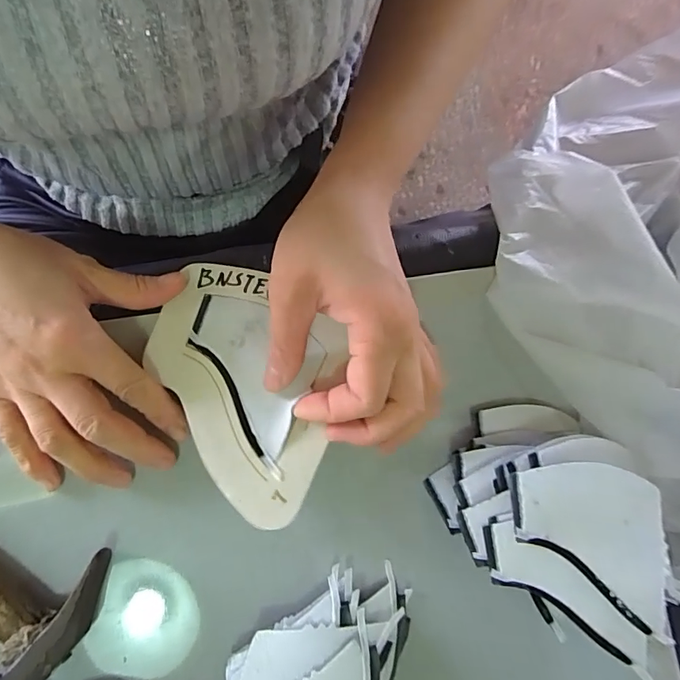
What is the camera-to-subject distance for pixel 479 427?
0.919ft

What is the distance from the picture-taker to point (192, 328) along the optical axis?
0.258 meters

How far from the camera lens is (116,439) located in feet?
0.718

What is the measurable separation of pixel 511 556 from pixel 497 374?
10.0cm

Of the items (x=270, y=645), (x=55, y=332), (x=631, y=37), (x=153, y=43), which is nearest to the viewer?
(x=153, y=43)

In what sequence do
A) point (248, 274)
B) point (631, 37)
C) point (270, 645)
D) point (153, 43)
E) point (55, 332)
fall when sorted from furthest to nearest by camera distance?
point (631, 37)
point (248, 274)
point (270, 645)
point (55, 332)
point (153, 43)

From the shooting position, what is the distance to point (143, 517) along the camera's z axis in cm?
24.4

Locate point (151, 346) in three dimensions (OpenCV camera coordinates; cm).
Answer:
(-10.6, 0.4, 24.9)

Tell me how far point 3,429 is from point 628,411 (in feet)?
1.093

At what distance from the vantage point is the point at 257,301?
0.886 feet

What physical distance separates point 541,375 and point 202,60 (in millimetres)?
235

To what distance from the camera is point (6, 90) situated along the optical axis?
16.3cm

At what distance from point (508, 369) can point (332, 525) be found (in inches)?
5.37

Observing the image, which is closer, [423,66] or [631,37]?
[423,66]

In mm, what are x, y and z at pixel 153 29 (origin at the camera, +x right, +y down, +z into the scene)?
(-66, -106, 162)

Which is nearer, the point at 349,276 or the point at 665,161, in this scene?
the point at 349,276

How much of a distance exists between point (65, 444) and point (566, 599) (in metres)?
0.260

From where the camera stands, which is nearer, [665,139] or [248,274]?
[248,274]

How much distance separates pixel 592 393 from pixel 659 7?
1409 mm

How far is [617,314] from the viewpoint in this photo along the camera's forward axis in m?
0.285

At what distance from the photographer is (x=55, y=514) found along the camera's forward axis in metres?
0.234

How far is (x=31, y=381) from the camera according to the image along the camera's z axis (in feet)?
0.688

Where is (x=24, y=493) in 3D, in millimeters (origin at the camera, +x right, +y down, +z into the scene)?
(-175, 85, 232)
